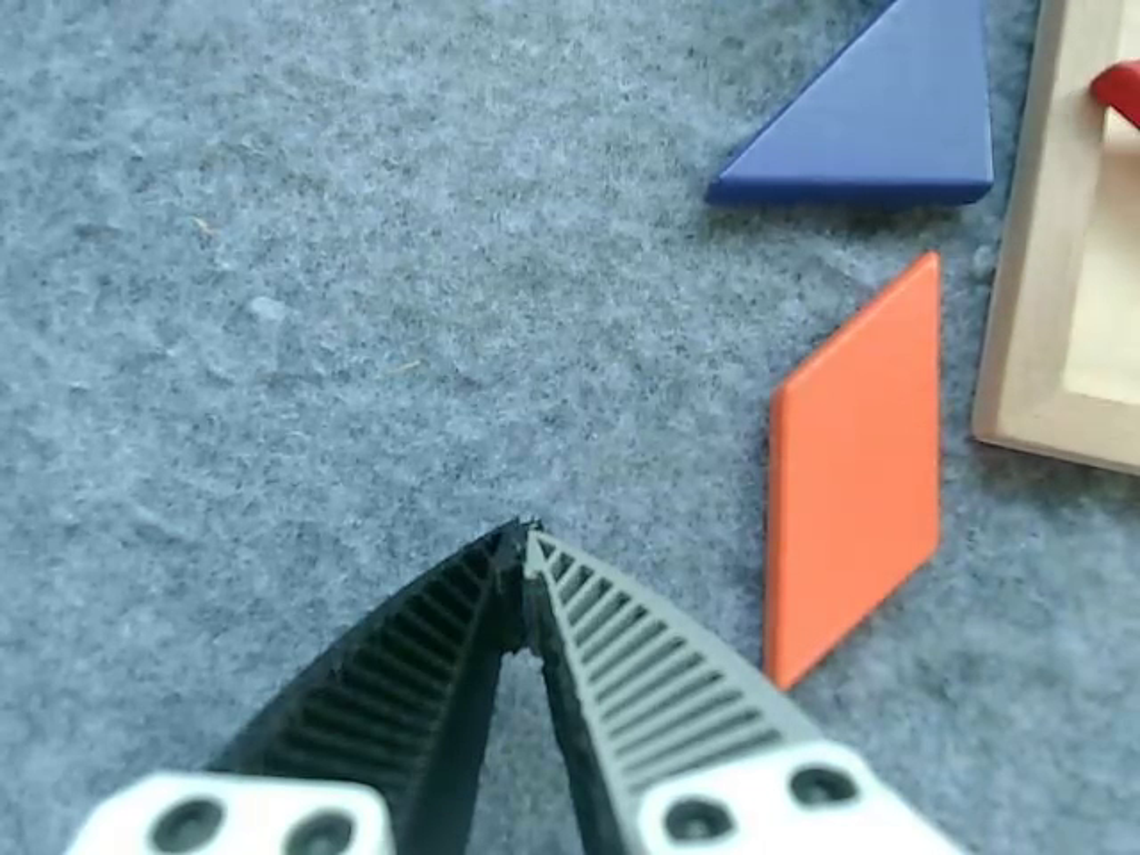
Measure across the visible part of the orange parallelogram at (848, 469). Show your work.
True size ≈ 2.6 cm
Edges: (770, 468), (940, 472)
Apparent size = √((940 - 770)² + (472 - 468)²) = 170 px
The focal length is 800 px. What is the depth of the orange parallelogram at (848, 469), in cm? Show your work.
Depth = focal length · true size / apparent size = 800 · 2.6 / 170 = 12.2 cm
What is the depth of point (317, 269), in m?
0.138
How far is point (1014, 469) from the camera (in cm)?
13.6
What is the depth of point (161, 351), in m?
0.136
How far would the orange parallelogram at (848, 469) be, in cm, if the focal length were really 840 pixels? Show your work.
Depth = focal length · true size / apparent size = 840 · 2.6 / 170 = 12.8 cm
